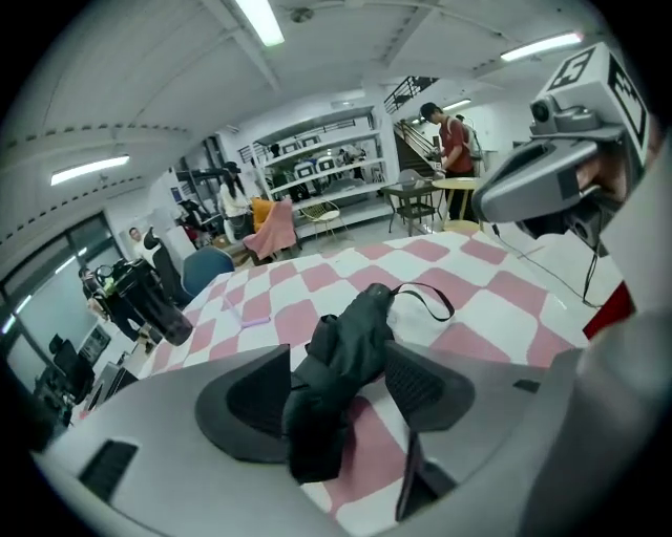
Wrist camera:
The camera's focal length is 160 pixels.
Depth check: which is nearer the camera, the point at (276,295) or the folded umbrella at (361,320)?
The folded umbrella at (361,320)
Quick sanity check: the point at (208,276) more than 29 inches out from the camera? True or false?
True
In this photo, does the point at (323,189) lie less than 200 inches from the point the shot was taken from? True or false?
True
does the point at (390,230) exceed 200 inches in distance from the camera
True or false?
False
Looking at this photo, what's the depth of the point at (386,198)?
~112.1 inches
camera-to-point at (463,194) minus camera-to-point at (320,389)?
~48.6 inches
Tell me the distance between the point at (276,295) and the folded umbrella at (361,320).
~8.3 inches
